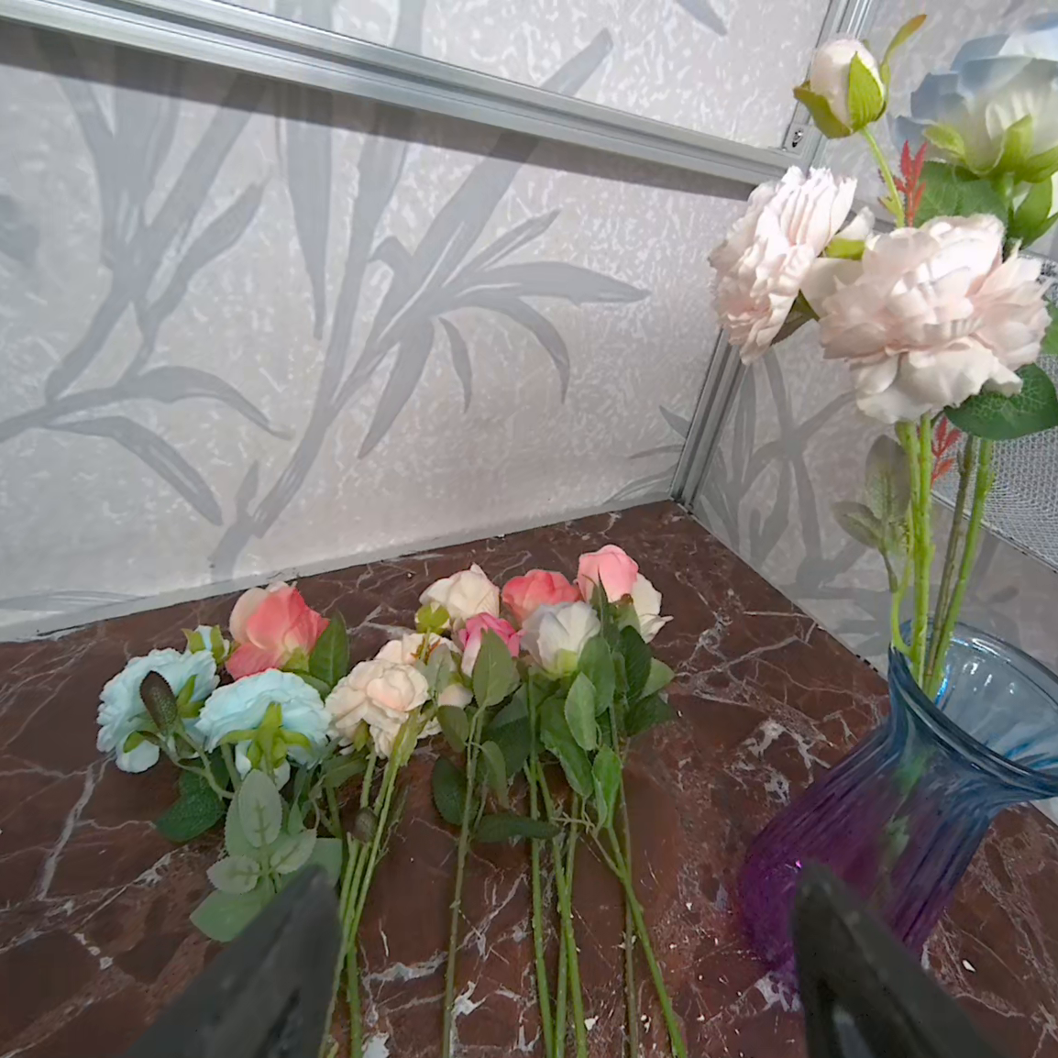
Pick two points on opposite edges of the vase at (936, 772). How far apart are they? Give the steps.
Actual size ≈ 23.0 cm
Endpoints: (751, 940), (1049, 671)
Size in pixels = √((1049 - 751)² + (940 - 671)²) = 401 px
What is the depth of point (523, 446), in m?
0.713
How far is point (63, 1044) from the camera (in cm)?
29.8
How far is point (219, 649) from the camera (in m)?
0.461
